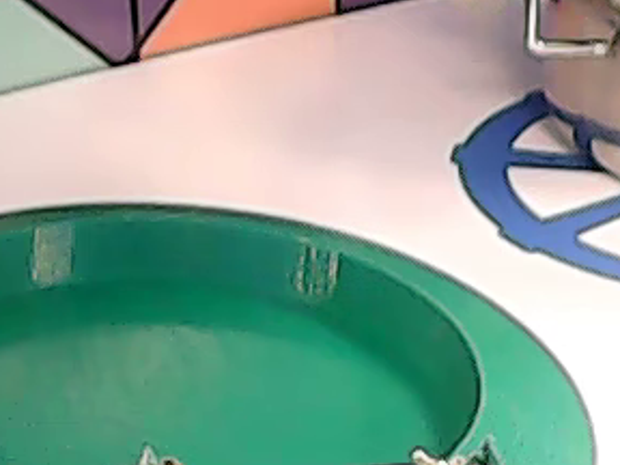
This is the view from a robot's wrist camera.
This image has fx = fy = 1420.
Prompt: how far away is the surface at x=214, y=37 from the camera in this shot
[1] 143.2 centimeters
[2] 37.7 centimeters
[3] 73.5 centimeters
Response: [2]

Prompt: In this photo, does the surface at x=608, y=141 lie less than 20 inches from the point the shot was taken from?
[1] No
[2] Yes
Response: [2]

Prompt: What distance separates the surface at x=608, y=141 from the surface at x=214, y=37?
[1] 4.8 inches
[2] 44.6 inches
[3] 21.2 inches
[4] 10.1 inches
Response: [1]

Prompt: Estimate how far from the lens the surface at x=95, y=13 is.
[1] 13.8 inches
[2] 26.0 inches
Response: [1]

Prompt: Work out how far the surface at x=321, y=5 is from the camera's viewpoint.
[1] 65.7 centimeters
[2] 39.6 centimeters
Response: [2]

